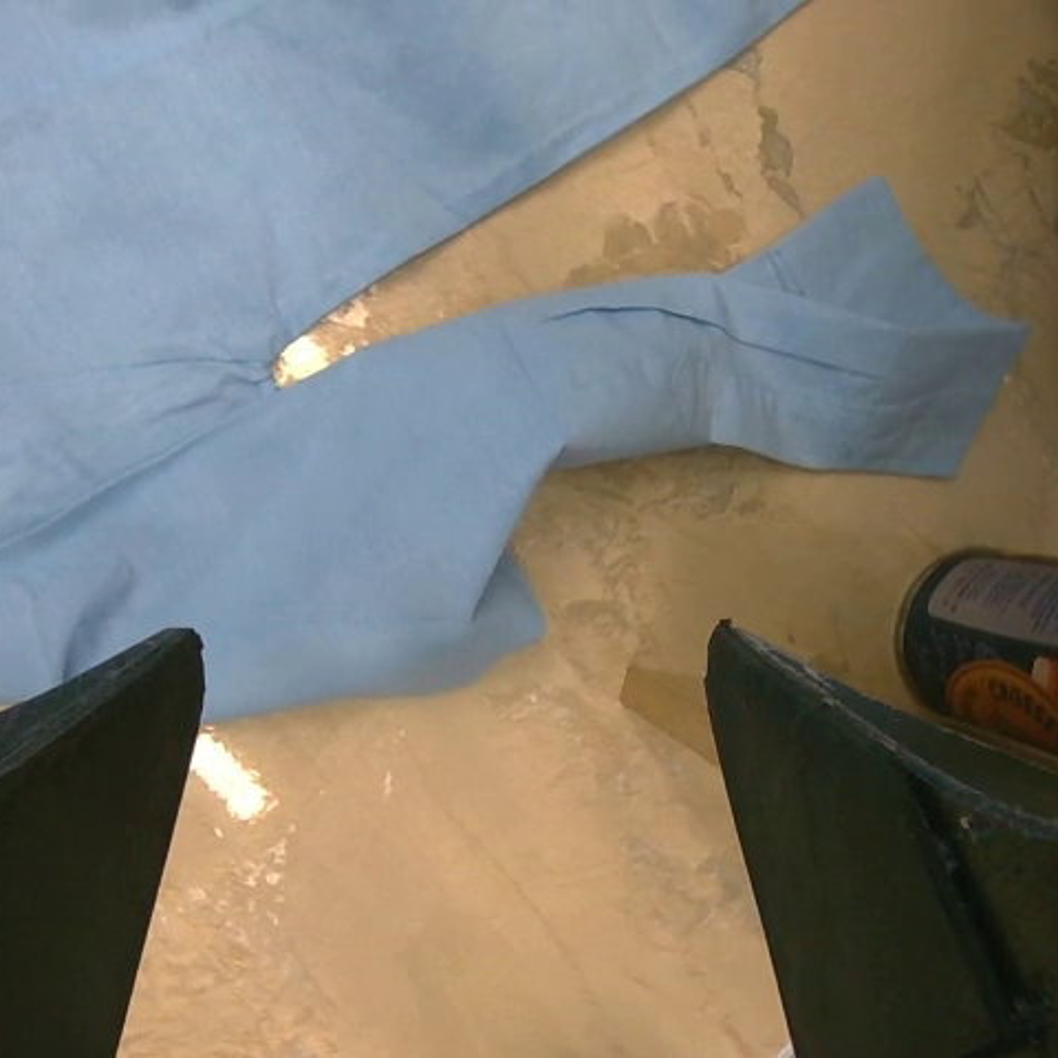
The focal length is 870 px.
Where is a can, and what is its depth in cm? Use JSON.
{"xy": [1019, 644], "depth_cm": 30.2}
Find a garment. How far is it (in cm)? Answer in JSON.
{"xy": [25, 457], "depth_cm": 27.6}
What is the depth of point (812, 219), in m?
0.333
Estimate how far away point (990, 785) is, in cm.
7.9
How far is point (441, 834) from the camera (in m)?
0.325
